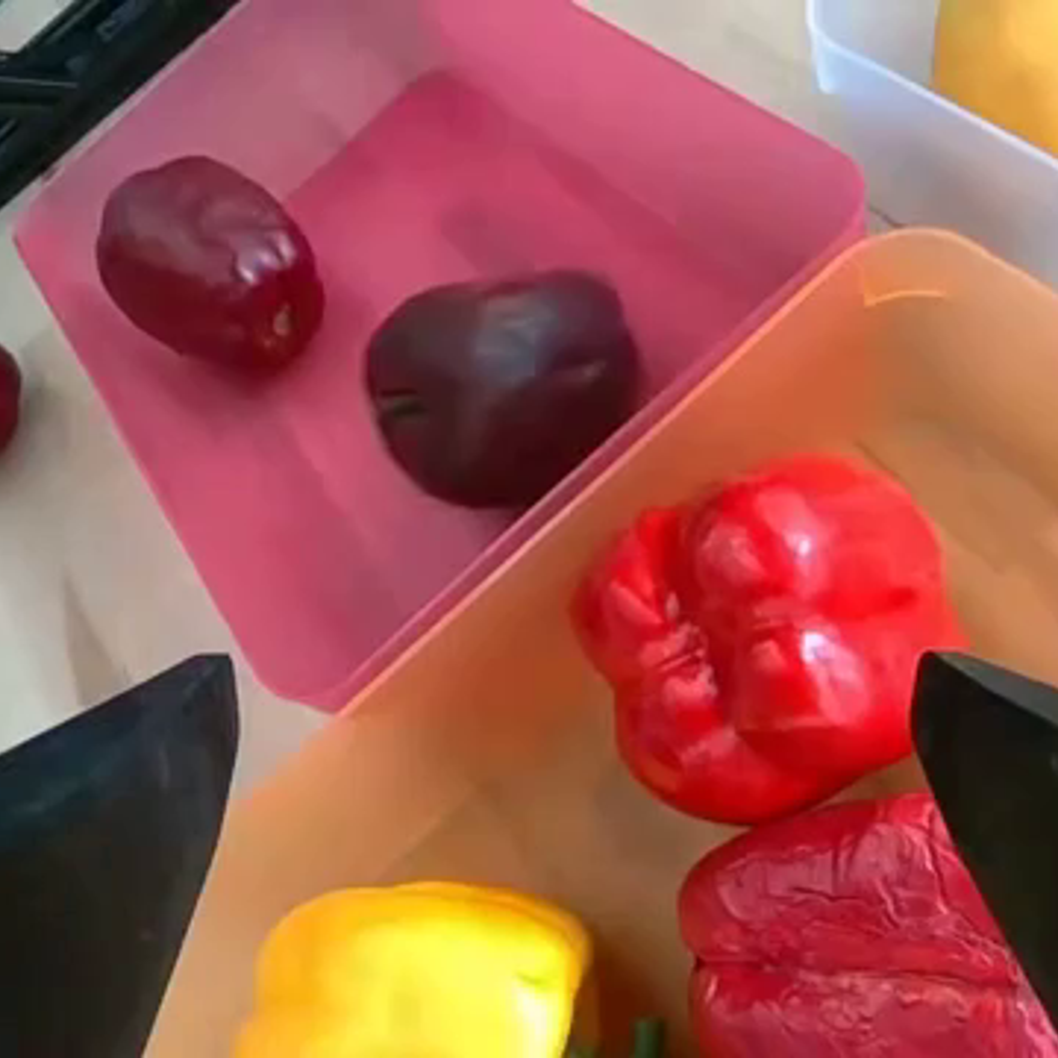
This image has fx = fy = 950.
> What does the lobed red pepper measure across? Measure in inches.
3 in
